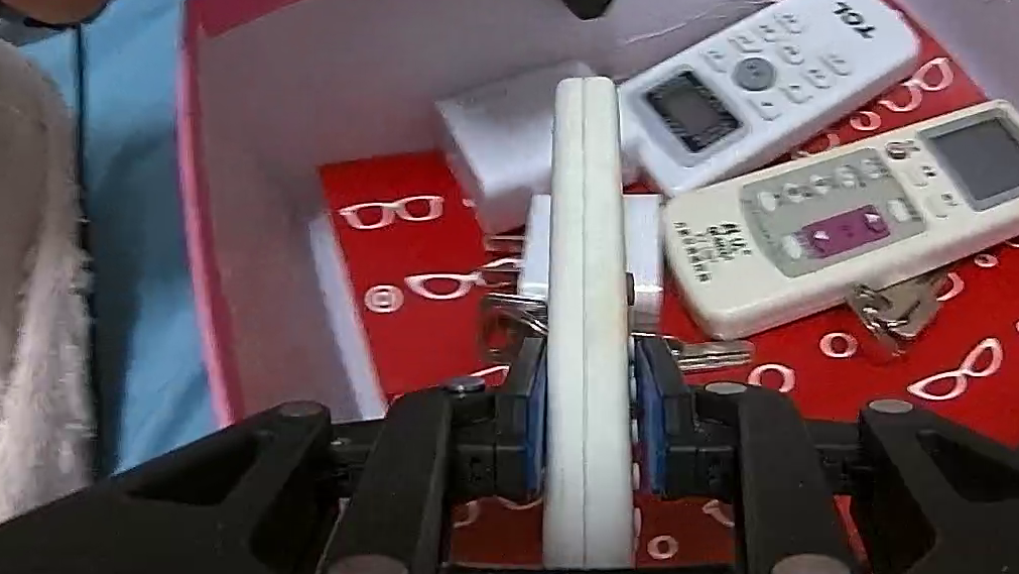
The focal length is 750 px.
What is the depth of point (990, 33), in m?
0.274
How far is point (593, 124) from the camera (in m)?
0.164
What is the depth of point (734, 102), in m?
0.275
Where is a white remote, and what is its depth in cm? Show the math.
Pixel: (589, 256)
Edges: (547, 324), (629, 323)
Span in the image = √((629 − 547)² + (324 − 323)²) = 82 px
Actual span ≈ 1.4 cm
Depth = focal length × actual span ÷ span in the image = 750 × 1.4 ÷ 82 = 12.8 cm
